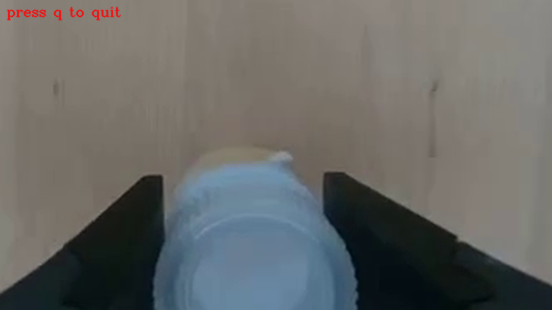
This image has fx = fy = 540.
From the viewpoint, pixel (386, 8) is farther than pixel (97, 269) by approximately 3.1 inches.
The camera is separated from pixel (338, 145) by 5.9 inches.
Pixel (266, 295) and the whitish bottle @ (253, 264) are 0.2 inches apart.
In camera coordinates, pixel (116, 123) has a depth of 5.8 inches.
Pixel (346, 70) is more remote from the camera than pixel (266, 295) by 2.3 inches.
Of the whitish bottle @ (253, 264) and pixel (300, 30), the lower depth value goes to the whitish bottle @ (253, 264).
